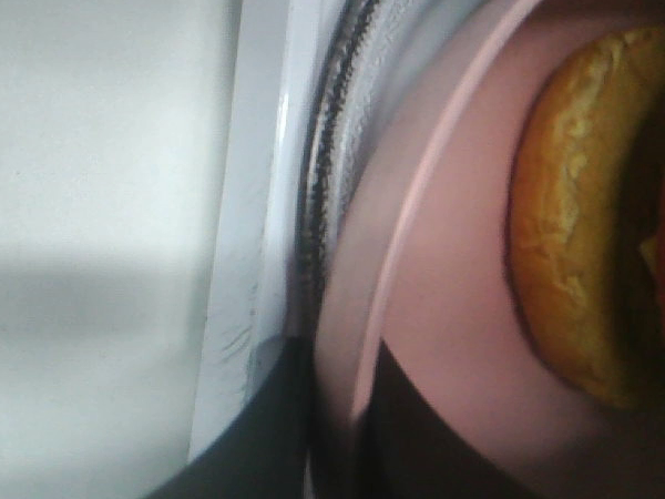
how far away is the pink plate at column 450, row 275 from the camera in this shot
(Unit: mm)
135
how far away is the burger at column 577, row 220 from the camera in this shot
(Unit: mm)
127
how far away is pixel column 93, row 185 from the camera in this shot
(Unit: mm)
136
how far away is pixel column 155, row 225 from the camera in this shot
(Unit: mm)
145
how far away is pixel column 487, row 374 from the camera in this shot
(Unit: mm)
146
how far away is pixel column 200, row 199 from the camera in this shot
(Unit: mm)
151
